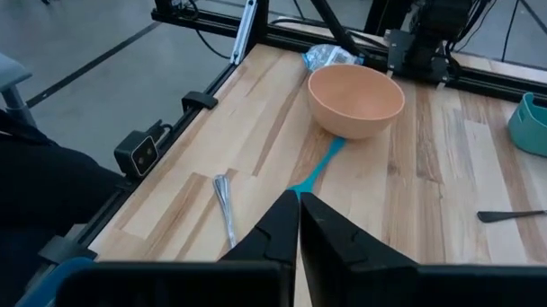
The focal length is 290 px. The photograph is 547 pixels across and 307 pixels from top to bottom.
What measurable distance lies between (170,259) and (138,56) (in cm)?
228.8

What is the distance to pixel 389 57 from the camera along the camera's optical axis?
636 mm

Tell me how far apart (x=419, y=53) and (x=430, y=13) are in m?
0.087

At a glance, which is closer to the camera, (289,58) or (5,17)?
(289,58)

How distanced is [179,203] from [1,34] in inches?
118.62

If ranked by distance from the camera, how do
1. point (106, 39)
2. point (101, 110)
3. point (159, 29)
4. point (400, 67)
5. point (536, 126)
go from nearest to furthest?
point (536, 126), point (400, 67), point (101, 110), point (106, 39), point (159, 29)

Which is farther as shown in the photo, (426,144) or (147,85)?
(147,85)

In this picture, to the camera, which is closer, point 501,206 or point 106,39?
point 501,206

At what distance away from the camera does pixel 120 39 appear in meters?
2.392

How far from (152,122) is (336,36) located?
1398mm

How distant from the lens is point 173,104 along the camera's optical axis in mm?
1852

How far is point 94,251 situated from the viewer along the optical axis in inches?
12.63

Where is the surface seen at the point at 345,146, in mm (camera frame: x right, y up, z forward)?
(115, 11, 470)

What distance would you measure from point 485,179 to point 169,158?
47.8 cm

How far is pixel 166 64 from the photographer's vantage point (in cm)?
217.5

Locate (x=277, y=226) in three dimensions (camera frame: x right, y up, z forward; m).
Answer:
(0.001, -0.019, 0.074)

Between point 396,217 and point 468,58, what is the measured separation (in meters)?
0.553

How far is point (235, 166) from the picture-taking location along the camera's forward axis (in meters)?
0.425

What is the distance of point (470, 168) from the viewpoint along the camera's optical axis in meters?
0.458

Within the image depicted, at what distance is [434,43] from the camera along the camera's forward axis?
1.896 ft

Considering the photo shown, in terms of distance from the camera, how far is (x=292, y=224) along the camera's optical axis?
0.075 m

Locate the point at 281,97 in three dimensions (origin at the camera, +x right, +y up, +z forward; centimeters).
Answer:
(1.4, 10.6, 55.0)

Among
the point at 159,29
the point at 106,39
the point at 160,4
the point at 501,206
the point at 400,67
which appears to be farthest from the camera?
the point at 159,29
